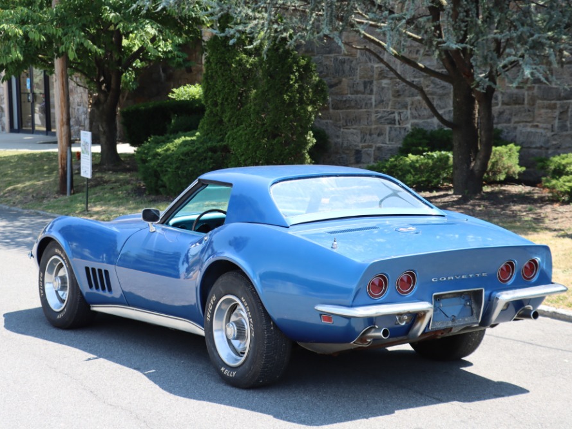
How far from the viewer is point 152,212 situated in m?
6.26

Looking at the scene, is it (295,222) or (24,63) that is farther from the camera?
(24,63)

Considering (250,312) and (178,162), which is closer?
(250,312)

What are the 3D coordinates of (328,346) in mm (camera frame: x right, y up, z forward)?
(258, -793, 4920)

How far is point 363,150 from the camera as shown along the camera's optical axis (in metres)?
18.0

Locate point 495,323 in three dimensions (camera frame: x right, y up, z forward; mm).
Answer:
(1322, -691, 5178)

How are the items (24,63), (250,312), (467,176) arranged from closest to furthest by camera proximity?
(250,312) < (467,176) < (24,63)

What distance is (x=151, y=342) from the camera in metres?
6.54

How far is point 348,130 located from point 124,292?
12.4 metres

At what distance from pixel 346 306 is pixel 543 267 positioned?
1.53 m

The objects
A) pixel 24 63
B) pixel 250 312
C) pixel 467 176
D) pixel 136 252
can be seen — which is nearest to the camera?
pixel 250 312

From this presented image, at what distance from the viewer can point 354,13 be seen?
1327cm

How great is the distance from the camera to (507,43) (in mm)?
12376

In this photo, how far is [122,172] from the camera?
63.5 ft

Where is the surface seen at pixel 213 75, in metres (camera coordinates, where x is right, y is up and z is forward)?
(-1.49, 2.87, 16.77)

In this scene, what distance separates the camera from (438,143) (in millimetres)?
16147

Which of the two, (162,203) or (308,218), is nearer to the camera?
(308,218)

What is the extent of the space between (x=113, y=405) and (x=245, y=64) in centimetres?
1203

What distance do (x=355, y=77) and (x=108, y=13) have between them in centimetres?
553

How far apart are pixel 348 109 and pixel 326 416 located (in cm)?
1391

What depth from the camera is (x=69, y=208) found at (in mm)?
15775

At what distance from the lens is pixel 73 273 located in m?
6.75

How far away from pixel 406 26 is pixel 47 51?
7.96 meters
